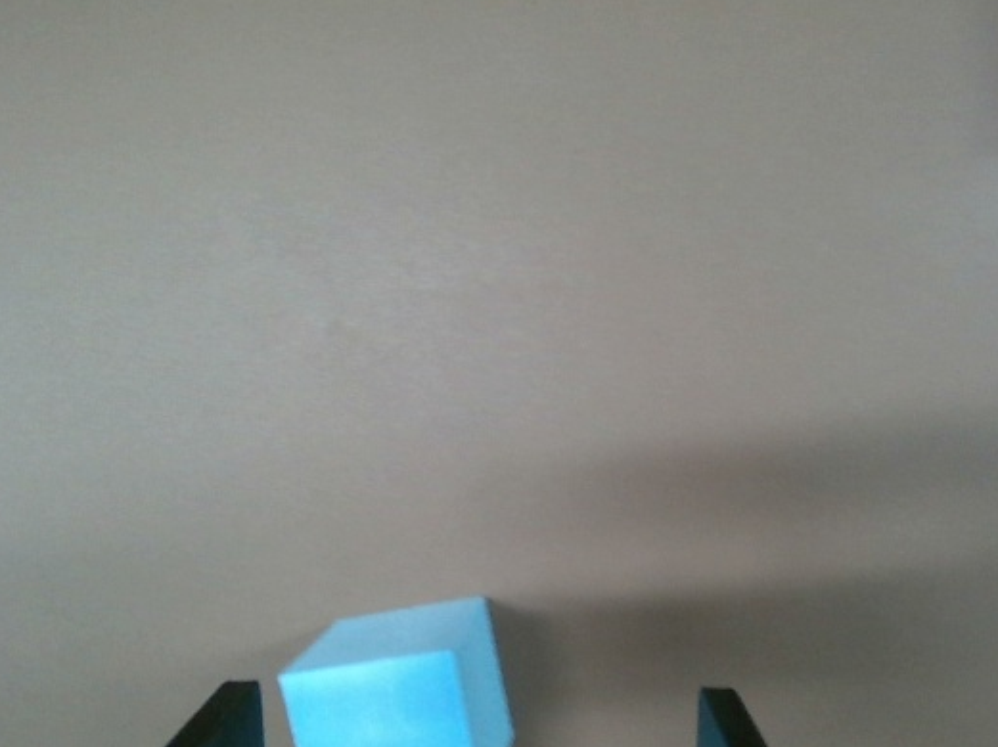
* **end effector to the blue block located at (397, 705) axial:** 5.4 cm
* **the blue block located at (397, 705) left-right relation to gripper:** Left
